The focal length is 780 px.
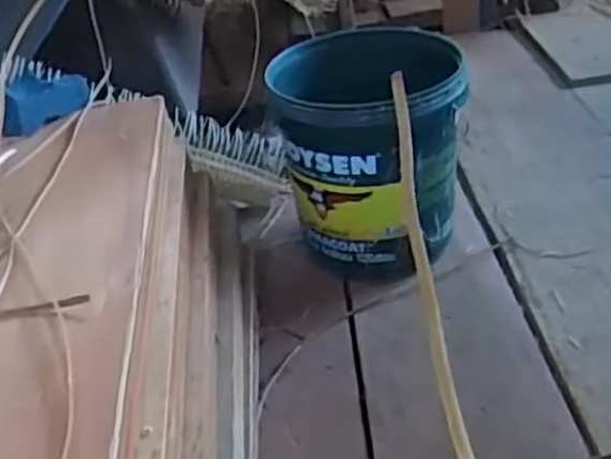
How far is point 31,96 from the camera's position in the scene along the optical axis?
1.115m

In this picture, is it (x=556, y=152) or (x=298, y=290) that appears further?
(x=556, y=152)

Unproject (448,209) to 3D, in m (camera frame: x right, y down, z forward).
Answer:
(0.235, -0.032, 1.282)

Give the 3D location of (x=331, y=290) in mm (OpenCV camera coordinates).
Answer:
(42, 100, 1275)

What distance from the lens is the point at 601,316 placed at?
116.8cm

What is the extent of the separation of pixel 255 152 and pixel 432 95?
438 mm

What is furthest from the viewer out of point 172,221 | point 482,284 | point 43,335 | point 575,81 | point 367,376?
point 575,81

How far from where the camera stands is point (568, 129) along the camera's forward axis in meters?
1.645

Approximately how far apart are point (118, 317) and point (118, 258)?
88mm

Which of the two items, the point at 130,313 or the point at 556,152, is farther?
the point at 556,152

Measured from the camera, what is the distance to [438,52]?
1.252 meters

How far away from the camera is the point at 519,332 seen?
1142mm

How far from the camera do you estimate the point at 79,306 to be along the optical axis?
768 mm

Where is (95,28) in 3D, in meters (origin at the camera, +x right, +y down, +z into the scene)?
(-0.329, -0.315, 1.235)

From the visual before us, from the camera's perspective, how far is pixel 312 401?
1122mm

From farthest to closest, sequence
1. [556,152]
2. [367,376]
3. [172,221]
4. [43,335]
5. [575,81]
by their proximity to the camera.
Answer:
[575,81] > [556,152] > [367,376] > [172,221] > [43,335]

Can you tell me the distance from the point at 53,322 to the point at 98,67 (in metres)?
0.609

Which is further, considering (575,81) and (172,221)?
(575,81)

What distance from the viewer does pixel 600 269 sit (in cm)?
124.6

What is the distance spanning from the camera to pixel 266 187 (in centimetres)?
146.8

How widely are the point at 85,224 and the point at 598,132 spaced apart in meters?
1.134

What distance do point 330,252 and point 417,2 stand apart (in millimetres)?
1431

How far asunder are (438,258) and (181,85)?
65.7cm
